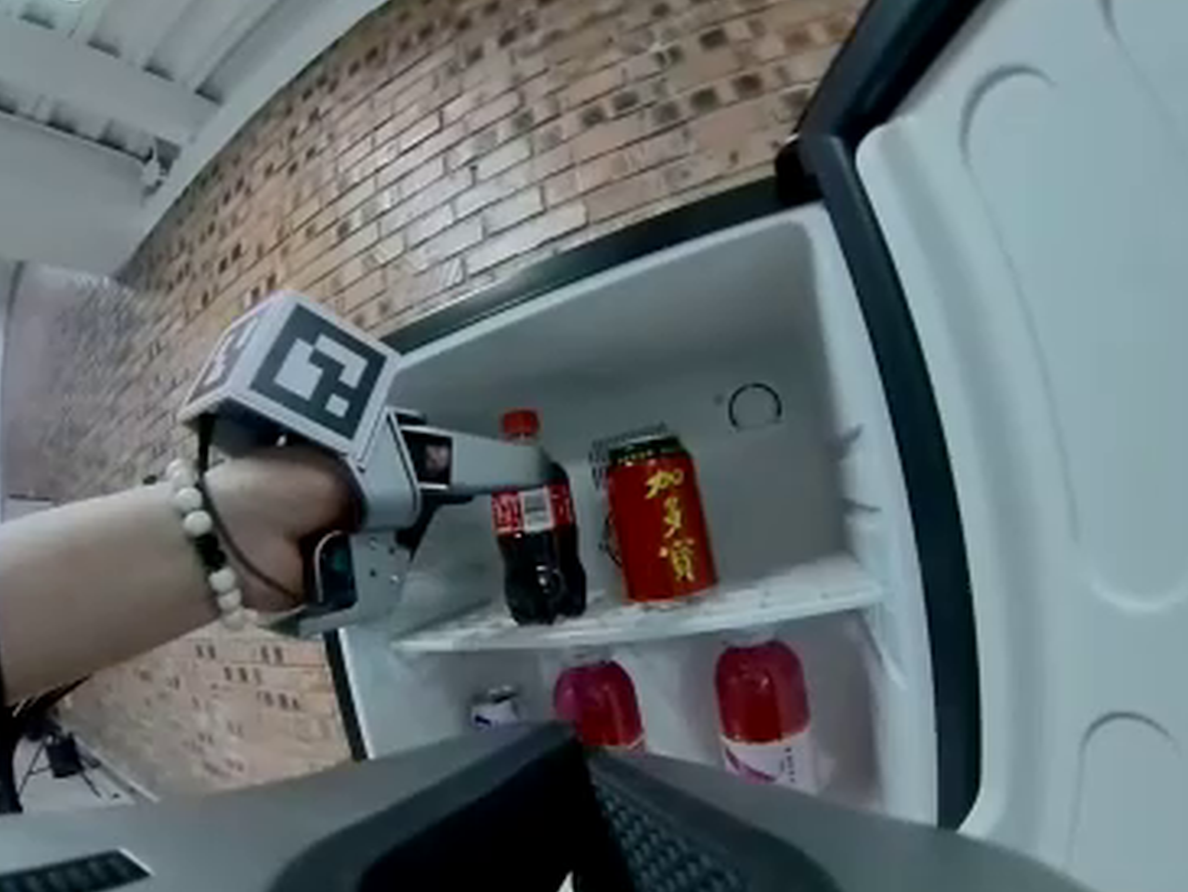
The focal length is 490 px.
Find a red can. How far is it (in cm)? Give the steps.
Position in the image: (649, 476)
Edge pixels: (613, 527), (702, 508)
Size in the image = √((702 − 613)² + (527 − 508)²) = 91 px
Real size ≈ 6.1 cm
Depth = focal length × real size ÷ size in the image = 490 × 6.1 ÷ 91 = 32.8 cm
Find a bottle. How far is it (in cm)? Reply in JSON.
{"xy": [766, 714], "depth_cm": 30.3}
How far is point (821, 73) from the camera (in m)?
0.55
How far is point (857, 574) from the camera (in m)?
0.28
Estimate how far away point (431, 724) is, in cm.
38.6
